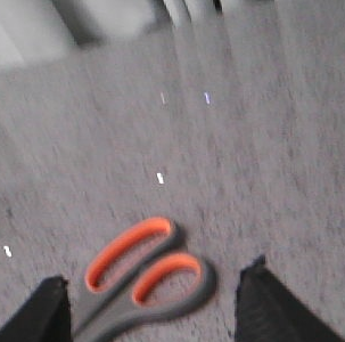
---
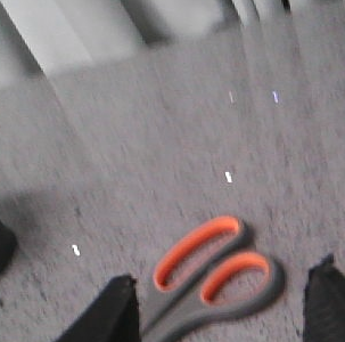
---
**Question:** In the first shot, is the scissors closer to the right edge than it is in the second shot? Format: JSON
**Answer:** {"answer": "no"}

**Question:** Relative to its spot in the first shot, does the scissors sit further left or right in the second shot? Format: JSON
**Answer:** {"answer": "right"}

